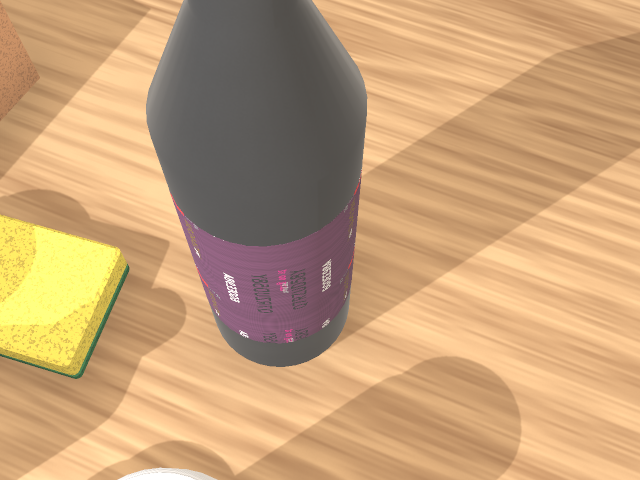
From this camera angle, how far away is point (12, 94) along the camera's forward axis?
484 millimetres

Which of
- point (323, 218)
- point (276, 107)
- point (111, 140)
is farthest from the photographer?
point (111, 140)

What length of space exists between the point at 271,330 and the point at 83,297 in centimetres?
11.1

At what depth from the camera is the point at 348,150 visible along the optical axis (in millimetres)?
255

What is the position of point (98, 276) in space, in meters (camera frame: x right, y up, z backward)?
(-0.118, -0.019, -0.411)

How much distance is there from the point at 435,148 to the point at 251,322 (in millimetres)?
184

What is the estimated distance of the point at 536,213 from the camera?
0.46 meters

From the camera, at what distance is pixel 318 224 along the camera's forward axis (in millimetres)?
279

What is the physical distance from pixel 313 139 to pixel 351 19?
305 mm

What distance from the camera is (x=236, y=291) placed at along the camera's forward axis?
32.6cm

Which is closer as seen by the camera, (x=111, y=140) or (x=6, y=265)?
(x=6, y=265)

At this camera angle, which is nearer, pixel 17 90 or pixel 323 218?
pixel 323 218

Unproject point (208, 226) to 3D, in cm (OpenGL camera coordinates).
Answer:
(-4.0, 0.5, -27.7)

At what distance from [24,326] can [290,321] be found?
146 mm

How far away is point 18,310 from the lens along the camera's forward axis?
15.83 inches

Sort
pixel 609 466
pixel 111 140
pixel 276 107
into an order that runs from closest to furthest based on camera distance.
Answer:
pixel 276 107 → pixel 609 466 → pixel 111 140

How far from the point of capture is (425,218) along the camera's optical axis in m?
0.46

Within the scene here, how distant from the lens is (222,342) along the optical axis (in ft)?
1.38

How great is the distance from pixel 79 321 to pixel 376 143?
0.673 ft

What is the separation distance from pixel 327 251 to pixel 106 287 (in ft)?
0.53

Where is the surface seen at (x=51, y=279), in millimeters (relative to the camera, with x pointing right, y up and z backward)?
(-143, -21, -410)

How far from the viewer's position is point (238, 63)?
0.22 m
